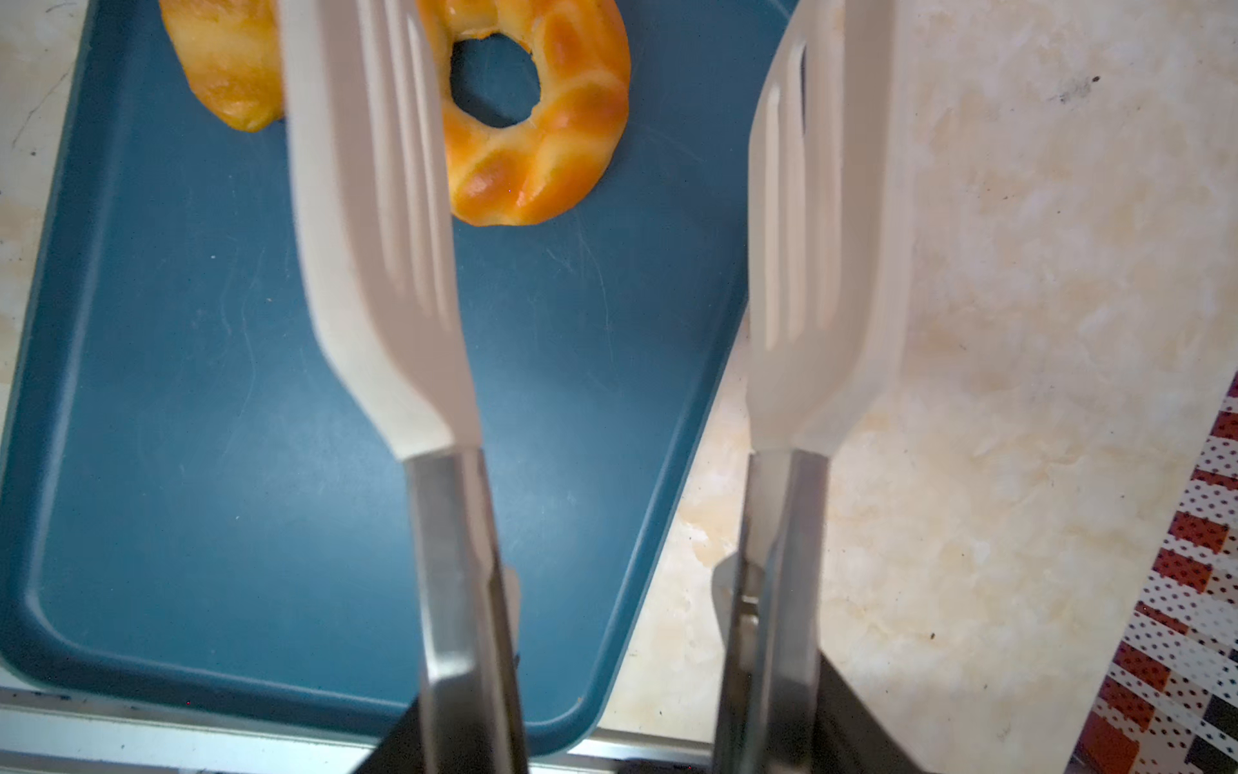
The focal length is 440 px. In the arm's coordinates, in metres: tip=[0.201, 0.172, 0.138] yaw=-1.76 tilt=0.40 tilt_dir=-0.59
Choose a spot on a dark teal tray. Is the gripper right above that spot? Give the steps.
Dark teal tray: at (208, 549)
Spot straight below the gripper: (582, 461)
Gap right in the picture ≈ -0.166 m
Gap up in the picture ≈ -0.031 m
Picture right, in the arm's axes = (cos(yaw), sin(yaw)) = (cos(-1.76), sin(-1.76)) = (-0.188, -0.982)
Picture up, in the arm's axes = (-sin(yaw), cos(yaw)) = (0.982, -0.188)
Move = gap right × picture right + gap up × picture up = -0.166 × (-0.188, -0.982) + (-0.031) × (0.982, -0.188) = (0.001, 0.169) m
Target = tip + move = (0.201, 0.172) + (0.001, 0.169) = (0.202, 0.341) m
Distance to move = √(0.001² + 0.169²) = 0.169 m
Lined up (within 0.02 m)? 0.169 ≥ 0.02, so no
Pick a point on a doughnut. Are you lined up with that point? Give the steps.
Doughnut: at (522, 173)
Spot straight below the gripper: (582, 461)
Gap right in the picture ≈ -0.023 m
Gap up in the picture ≈ 0.117 m
Picture right, in the arm's axes = (cos(yaw), sin(yaw)) = (cos(-1.76), sin(-1.76)) = (-0.188, -0.982)
Picture up, in the arm's axes = (-sin(yaw), cos(yaw)) = (0.982, -0.188)
Move = gap right × picture right + gap up × picture up = -0.023 × (-0.188, -0.982) + 0.117 × (0.982, -0.188) = (0.119, 0.001) m
Target = tip + move = (0.201, 0.172) + (0.119, 0.001) = (0.320, 0.173) m
Distance to move = √(0.119² + 0.001²) = 0.119 m
Lined up (within 0.02 m)? 0.119 ≥ 0.02, so no
